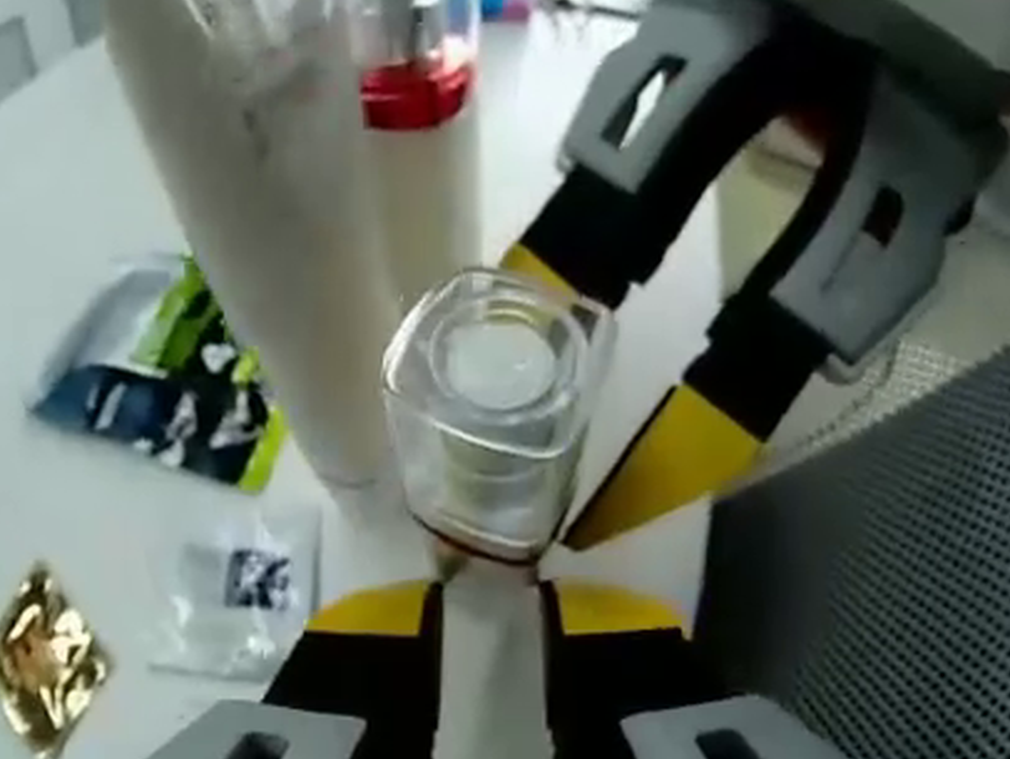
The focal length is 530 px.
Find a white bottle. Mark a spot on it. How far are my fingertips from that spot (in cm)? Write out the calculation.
Where the fingertips would meet: at (464, 560), depth ≈ 12.4 cm
White bottle: at (493, 396), depth ≈ 7.5 cm
Forward = object depth - fingertip depth = 7.5 - 12.4 = -4.9 cm
Right of the fingertips ≈ 0.5 cm
Down from the fingertips ≈ -4.5 cm
Total distance = √(forward² + right² + down²) = √((-4.9)² + 0.5² + (-4.5)²) = 6.7 cm
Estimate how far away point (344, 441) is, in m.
0.130
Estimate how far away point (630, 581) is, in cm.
16.1
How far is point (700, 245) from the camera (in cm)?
26.8
